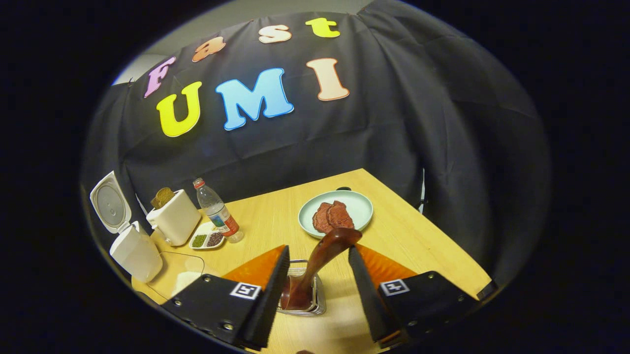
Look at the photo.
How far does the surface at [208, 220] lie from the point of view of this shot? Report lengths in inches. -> 20.4 inches or so.
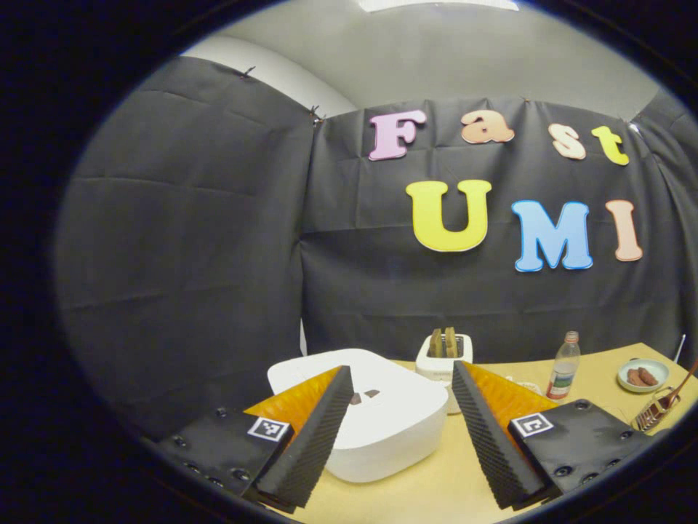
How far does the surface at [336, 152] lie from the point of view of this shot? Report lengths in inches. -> 44.0 inches or so.
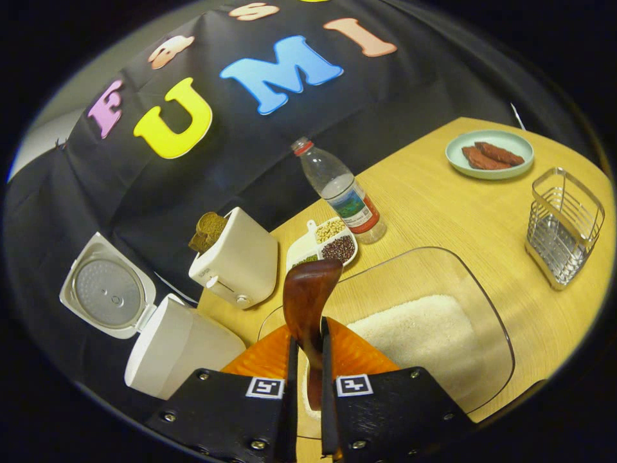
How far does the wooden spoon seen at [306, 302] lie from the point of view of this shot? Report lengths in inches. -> 3.9 inches or so.
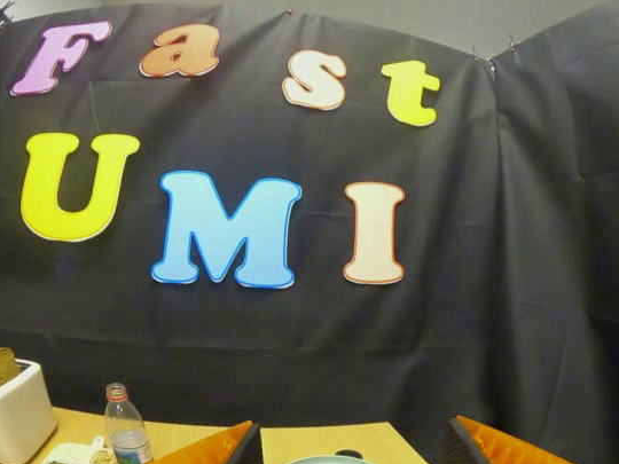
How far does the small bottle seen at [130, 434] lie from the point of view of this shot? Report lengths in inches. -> 15.3 inches or so.
